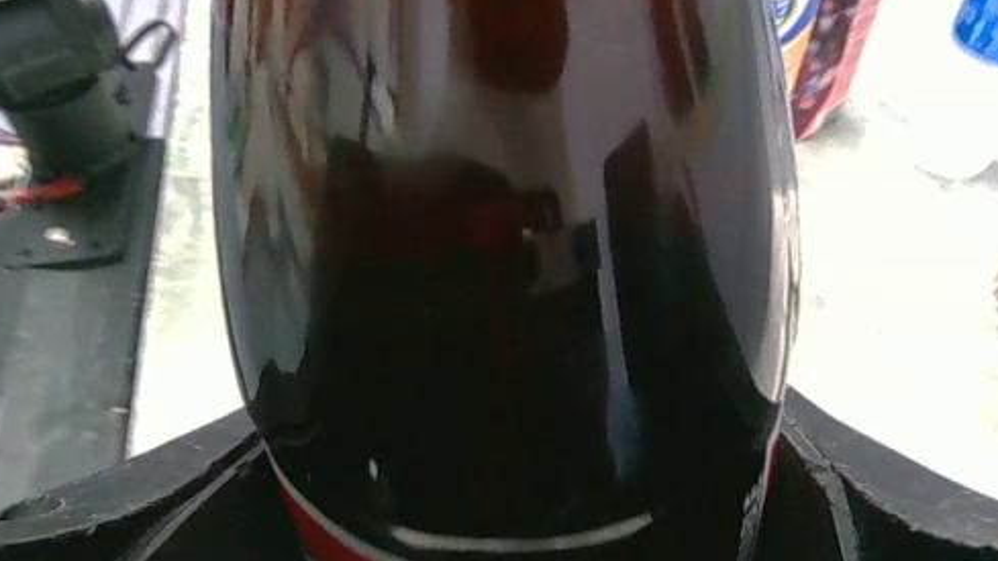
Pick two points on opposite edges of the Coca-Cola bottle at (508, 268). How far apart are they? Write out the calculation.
Physical size ≈ 5.9 cm
Edge pixels: (223, 268), (794, 268)
Size in the image = 794 − 223 = 571 px
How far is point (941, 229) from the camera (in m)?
0.543
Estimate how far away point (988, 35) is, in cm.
49.7
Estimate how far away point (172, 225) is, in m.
0.519
